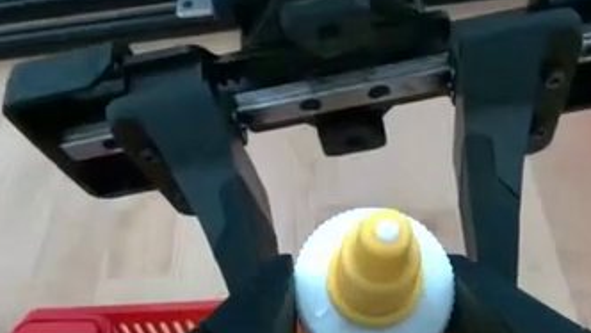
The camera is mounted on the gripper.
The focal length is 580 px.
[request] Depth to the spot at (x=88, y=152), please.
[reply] about 175 millimetres
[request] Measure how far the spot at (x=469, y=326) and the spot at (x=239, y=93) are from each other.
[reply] about 103 millimetres
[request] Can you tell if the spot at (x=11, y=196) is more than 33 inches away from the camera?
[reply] no
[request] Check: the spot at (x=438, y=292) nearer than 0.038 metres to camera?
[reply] no
